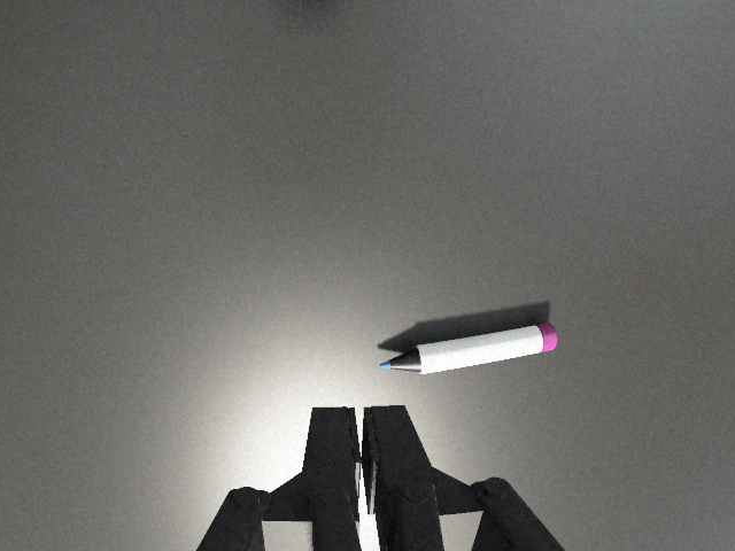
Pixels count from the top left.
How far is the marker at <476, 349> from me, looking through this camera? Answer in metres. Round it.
0.24
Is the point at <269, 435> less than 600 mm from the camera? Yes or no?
Yes
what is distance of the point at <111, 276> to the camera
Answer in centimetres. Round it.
21
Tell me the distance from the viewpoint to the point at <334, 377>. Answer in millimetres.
248
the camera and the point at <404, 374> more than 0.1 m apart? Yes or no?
Yes
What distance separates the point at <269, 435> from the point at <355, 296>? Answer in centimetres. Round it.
9
